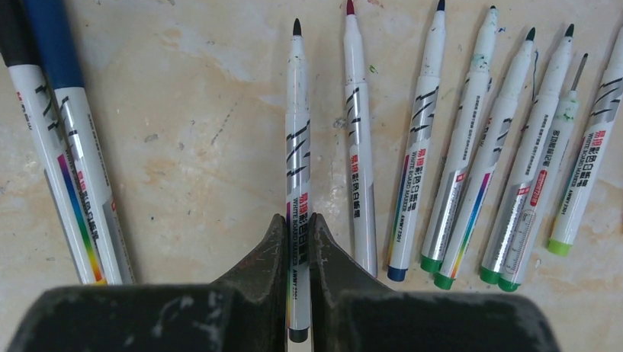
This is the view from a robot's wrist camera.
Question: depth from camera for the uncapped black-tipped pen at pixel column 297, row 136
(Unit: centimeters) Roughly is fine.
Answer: Maybe 13 centimetres.

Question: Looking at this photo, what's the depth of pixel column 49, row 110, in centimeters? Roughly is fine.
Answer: That's 13 centimetres.

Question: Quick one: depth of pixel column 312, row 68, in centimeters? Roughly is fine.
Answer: Maybe 15 centimetres.

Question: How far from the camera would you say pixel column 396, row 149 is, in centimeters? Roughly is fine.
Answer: I'd say 16 centimetres.

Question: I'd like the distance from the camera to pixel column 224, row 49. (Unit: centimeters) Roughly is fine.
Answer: Its depth is about 14 centimetres.

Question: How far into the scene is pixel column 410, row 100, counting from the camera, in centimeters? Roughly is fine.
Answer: The depth is 16 centimetres.

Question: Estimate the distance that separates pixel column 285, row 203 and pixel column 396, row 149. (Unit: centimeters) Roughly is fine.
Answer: Somewhere around 6 centimetres.

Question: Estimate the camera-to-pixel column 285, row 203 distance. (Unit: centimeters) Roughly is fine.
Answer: The depth is 16 centimetres.

